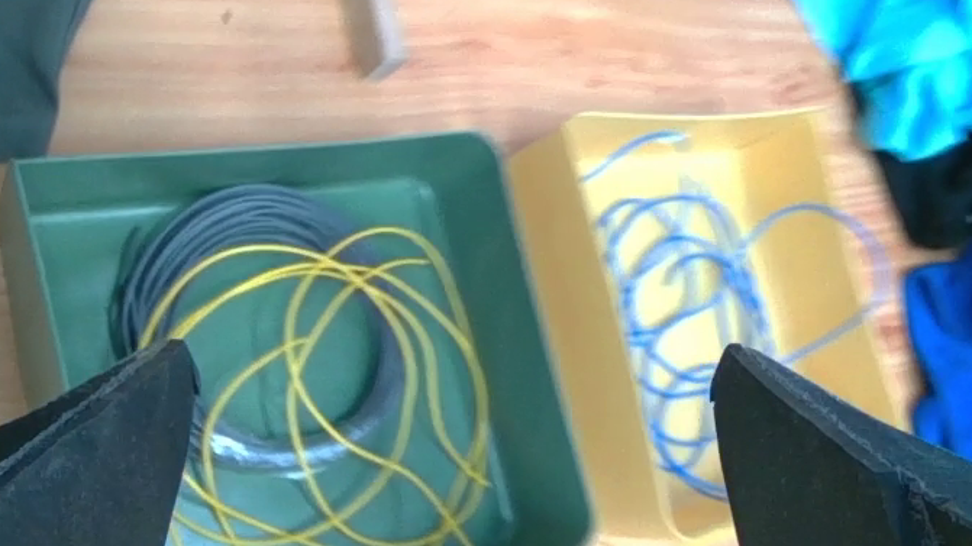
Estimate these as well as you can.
Question: how far to the green tray at pixel (416,181) from the fingertips
[A] 78.3 cm
[B] 125.8 cm
[C] 48.8 cm
[D] 30.4 cm
Answer: D

